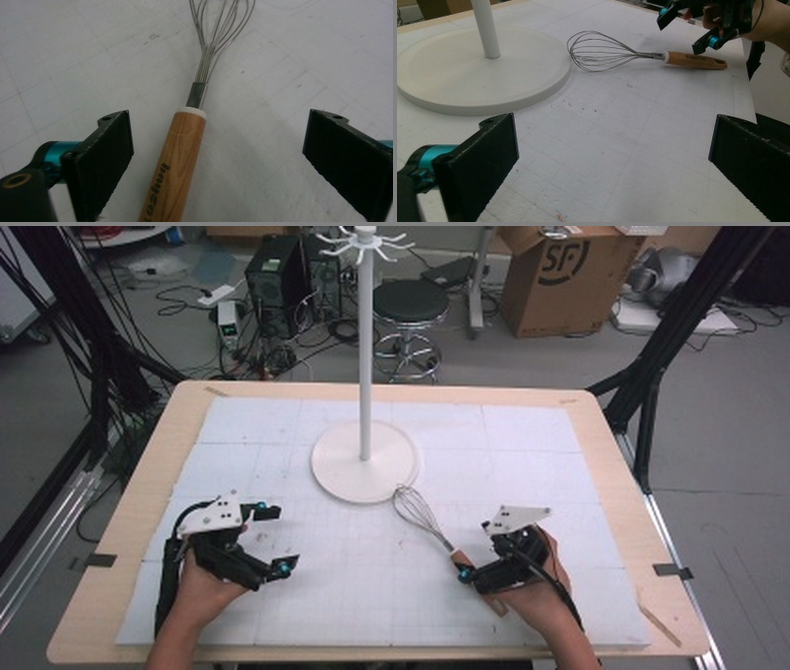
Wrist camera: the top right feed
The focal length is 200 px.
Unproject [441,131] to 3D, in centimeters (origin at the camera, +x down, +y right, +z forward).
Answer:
(1.9, -14.0, 18.2)

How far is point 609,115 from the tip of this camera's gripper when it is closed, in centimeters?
11.5

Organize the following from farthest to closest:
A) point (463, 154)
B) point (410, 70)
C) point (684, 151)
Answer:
1. point (410, 70)
2. point (684, 151)
3. point (463, 154)

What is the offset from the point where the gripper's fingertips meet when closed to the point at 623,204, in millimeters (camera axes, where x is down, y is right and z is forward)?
(66, 14, 43)

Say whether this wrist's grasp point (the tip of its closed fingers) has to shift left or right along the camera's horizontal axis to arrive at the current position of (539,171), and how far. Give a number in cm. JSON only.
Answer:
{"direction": "left", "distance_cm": 5.5}

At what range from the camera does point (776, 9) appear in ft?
1.020

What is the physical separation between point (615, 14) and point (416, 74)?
1.404ft

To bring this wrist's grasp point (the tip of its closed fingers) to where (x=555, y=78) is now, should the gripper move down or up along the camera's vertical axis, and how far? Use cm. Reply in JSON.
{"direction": "up", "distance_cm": 4.7}

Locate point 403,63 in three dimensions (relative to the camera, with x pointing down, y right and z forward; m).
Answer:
(-0.056, -0.222, 0.233)

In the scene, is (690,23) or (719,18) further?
(690,23)

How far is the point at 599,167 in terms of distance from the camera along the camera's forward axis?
17.8 centimetres

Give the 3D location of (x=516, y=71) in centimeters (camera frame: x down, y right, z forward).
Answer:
(-5.0, -9.6, 25.1)

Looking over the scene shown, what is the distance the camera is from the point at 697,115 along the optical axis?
250 mm

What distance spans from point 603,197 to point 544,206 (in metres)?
0.045

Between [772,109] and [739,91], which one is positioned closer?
[739,91]

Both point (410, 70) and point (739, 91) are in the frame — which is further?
point (739, 91)

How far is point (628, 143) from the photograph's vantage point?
0.203 metres

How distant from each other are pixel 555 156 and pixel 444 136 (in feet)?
0.333

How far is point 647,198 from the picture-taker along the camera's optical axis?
0.533 ft

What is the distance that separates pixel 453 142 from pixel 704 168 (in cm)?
23.3

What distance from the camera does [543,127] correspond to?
20.2 centimetres

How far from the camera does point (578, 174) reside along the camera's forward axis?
0.170 m

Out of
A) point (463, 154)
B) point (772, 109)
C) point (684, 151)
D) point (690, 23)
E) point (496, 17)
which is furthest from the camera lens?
point (772, 109)

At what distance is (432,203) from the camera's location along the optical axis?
0.427ft

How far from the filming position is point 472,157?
6.3 cm

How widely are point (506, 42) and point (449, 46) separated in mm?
74

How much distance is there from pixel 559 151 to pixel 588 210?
58 mm
